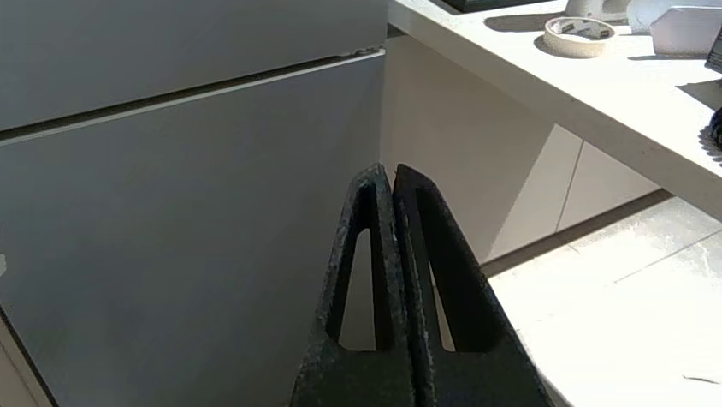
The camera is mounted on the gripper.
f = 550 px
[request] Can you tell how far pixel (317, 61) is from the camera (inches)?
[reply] About 29.1 inches.
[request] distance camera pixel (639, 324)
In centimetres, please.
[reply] About 135.0 centimetres.
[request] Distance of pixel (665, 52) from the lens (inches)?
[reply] About 25.3 inches.
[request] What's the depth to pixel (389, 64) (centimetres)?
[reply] About 88.3 centimetres.
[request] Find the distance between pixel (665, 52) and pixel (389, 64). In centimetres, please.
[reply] About 39.0 centimetres.
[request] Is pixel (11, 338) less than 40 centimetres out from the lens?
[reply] Nope.
